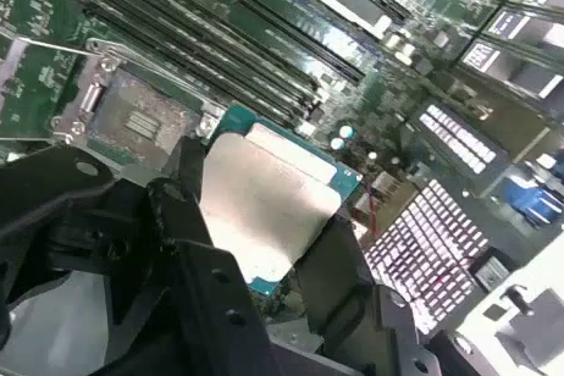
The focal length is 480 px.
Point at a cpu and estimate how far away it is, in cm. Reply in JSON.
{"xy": [269, 211], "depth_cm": 14.5}
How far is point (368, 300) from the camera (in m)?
0.118
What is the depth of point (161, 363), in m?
0.074
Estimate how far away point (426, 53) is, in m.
0.291
